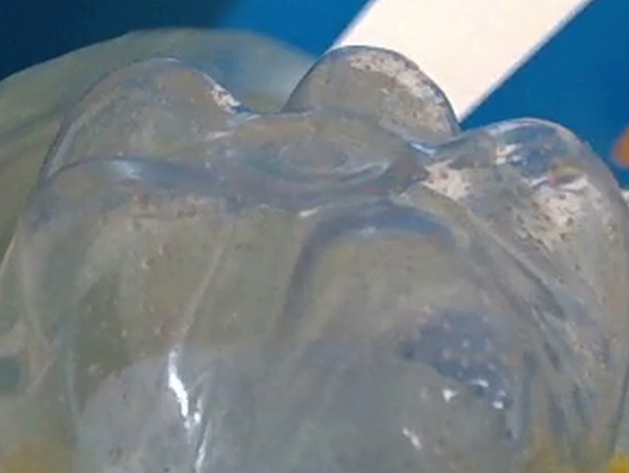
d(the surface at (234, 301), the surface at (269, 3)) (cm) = 33
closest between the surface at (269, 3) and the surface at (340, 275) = surface at (340, 275)
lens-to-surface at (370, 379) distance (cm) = 6
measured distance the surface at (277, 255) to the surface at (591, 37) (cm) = 46
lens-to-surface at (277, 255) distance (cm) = 7
